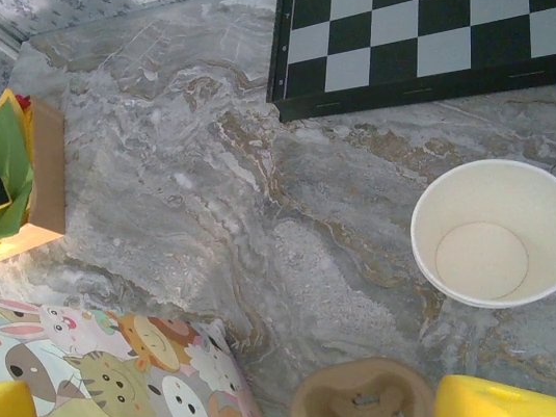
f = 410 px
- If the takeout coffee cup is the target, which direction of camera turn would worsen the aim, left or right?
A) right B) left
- B
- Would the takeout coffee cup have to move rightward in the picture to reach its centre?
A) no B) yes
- A
